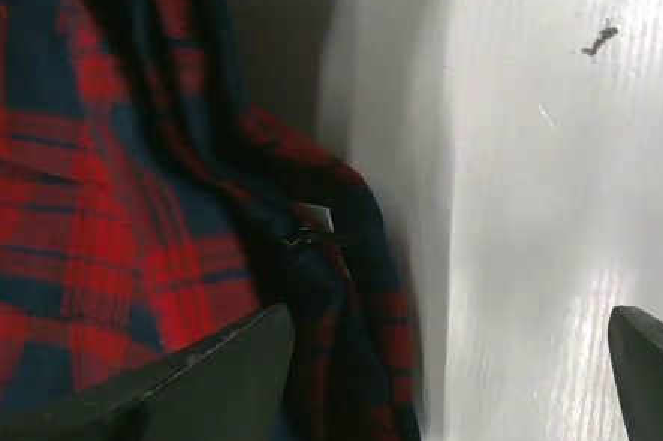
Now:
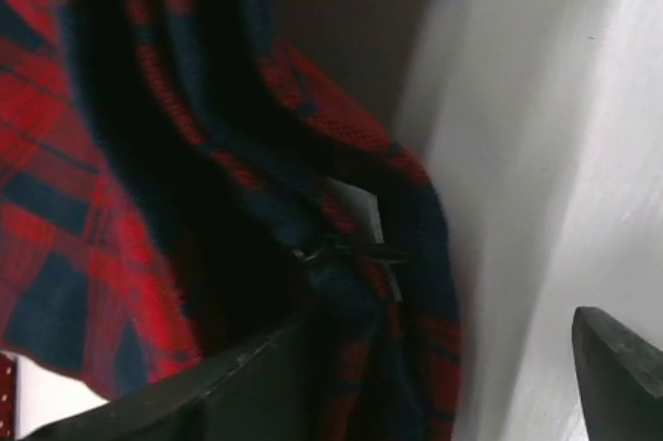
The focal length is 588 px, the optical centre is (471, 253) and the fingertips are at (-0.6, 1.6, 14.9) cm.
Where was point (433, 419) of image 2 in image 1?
[393, 375]
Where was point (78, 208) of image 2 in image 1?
[54, 292]
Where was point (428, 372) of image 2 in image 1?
[384, 339]
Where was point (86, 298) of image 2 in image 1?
[71, 370]
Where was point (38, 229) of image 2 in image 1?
[14, 324]
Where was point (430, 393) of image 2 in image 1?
[387, 356]
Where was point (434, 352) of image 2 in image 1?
[387, 321]
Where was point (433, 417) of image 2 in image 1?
[393, 374]
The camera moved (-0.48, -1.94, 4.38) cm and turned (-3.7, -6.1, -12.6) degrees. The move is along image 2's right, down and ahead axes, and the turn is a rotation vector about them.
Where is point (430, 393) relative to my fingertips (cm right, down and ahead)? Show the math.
Match in image 1: (387, 356)
Lens distortion: small
Corrected for the turn = (387, 356) rotated by (3.7, 6.1, 12.6) degrees = (434, 303)
Parallax in y = 303 − 393 = -90 px
Pixels from centre = 303 − 253 = 50 px
Depth = (focal length × move down − pixels from centre × move ahead) / parallax = (588 × (-1.94) − 50 × 4.38) / (-90) = (-1140.72 − 219) / (-90) = -1359.72 / (-90) = 15.1 cm
Right of the camera = (x − centre x) × depth / focal length = (430 − 471) × 15.1 / 588 = -1.1 cm
Down from the camera = (y − centre y) × depth / focal length = (393 − 253) × 15.1 / 588 = 3.6 cm
From the fingertips = (right, down, depth) − fingertips = (-1.1, 3.6, 15.1) − (-0.6, 1.6, 14.9) = (-0.5, 2.0, 0.2) cm
Between the fingers? maybe
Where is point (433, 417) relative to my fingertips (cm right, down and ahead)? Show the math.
Match in image 1: (393, 374)
Lens distortion: small
Corrected for the turn = (393, 374) rotated by (3.7, 6.1, 12.6) degrees = (436, 321)
Parallax in y = 321 − 417 = -96 px
Pixels from centre = 321 − 253 = 68 px
Depth = (focal length × move down − pixels from centre × move ahead) / parallax = (588 × (-1.94) − 68 × 4.38) / (-96) = (-1140.72 − 297.84) / (-96) = -1438.56 / (-96) = 15.0 cm
Right of the camera = (x − centre x) × depth / focal length = (433 − 471) × 15.0 / 588 = -1.0 cm
Down from the camera = (y − centre y) × depth / focal length = (417 − 253) × 15.0 / 588 = 4.2 cm
From the fingertips = (right, down, depth) − fingertips = (-1.0, 4.2, 15.0) − (-0.6, 1.6, 14.9) = (-0.4, 2.6, 0.1) cm
Between the fingers? maybe
